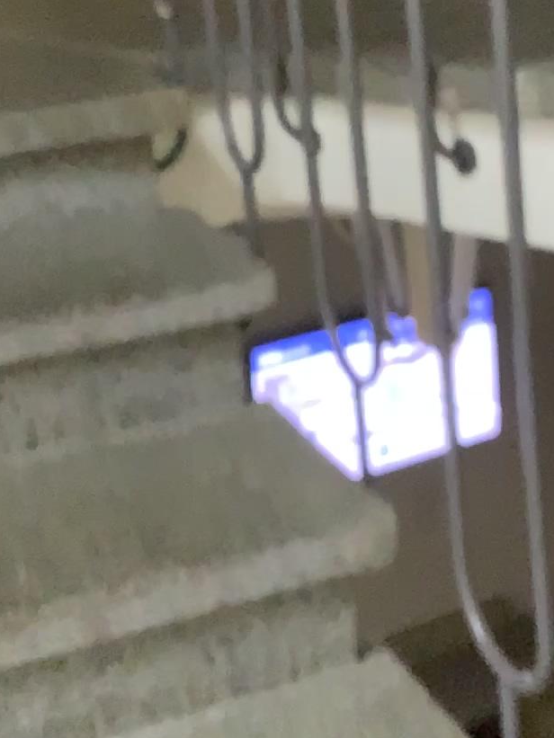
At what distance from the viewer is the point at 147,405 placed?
157 centimetres

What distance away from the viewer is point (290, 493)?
1.43 m

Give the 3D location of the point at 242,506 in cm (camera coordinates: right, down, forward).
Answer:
(-3, 13, 141)

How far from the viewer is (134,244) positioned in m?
1.65

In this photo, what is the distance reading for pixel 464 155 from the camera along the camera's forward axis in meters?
1.48

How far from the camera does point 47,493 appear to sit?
147 cm

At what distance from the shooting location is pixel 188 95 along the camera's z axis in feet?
5.66

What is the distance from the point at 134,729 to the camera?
1355mm

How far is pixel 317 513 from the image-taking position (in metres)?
1.39

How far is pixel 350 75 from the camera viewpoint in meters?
1.66
